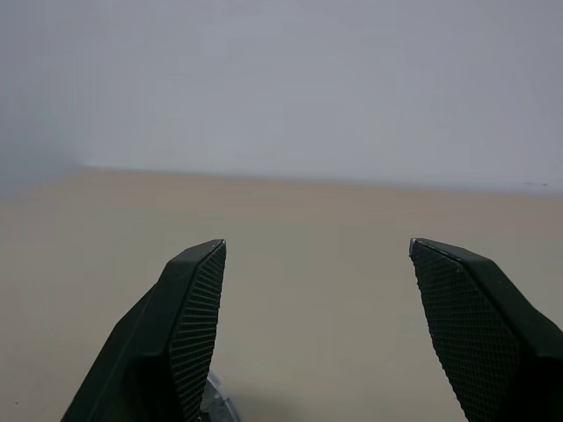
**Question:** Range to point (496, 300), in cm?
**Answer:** Point (496, 300) lies at roughly 6.6 centimetres from the camera.

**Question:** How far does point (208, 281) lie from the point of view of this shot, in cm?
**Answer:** From the viewpoint of this photo, point (208, 281) is 8.4 centimetres away.

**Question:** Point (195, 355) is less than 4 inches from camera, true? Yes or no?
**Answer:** Yes.

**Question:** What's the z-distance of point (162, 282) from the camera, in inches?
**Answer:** Measured from the camera, point (162, 282) is 2.8 inches away.

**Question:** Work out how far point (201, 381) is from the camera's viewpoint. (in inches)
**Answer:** Point (201, 381) lies at roughly 3.0 inches from the camera.

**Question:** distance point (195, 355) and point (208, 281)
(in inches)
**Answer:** The distance separating point (195, 355) and point (208, 281) is roughly 0.7 inches.

